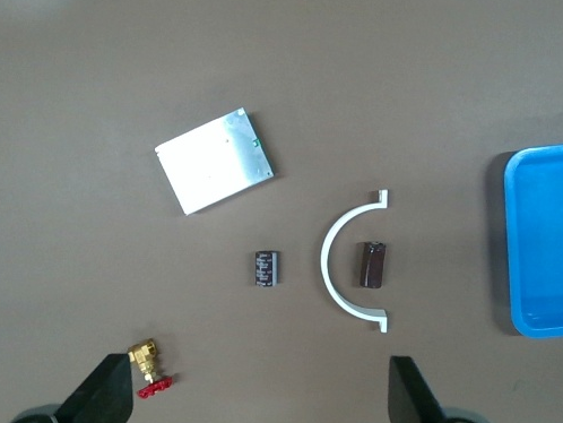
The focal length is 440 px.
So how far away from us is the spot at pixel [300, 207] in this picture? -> The distance between the lens and the spot at pixel [300, 207] is 62.3 cm.
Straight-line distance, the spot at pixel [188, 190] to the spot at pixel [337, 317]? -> The 3D distance between the spot at pixel [188, 190] and the spot at pixel [337, 317] comes to 27.8 cm.
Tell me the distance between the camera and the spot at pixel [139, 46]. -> From the lens, the spot at pixel [139, 46] is about 60.9 cm away.
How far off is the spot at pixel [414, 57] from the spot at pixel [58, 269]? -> A straight line from the spot at pixel [58, 269] to the spot at pixel [414, 57] would be 59.0 cm long.
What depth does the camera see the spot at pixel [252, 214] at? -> The range from the camera to the spot at pixel [252, 214] is 62.5 cm.
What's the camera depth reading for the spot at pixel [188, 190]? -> The scene depth at the spot at pixel [188, 190] is 58.5 cm.
